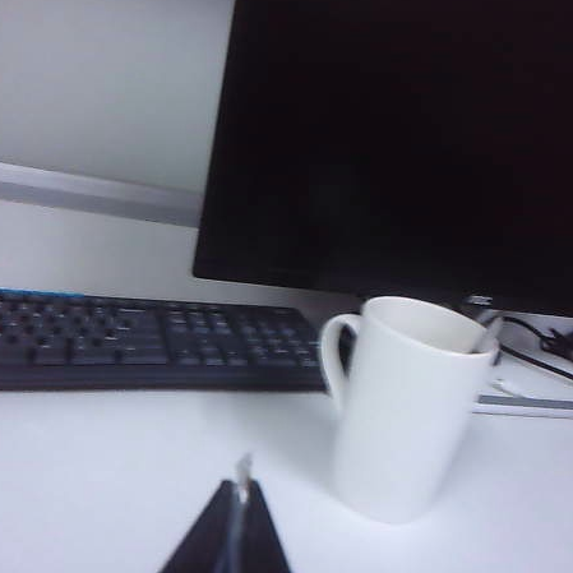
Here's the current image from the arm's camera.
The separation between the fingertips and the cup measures 9.6 inches.
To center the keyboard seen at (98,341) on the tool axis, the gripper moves 5.6 inches to the left and 7.1 inches down.
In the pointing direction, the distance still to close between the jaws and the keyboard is 11.3 inches.
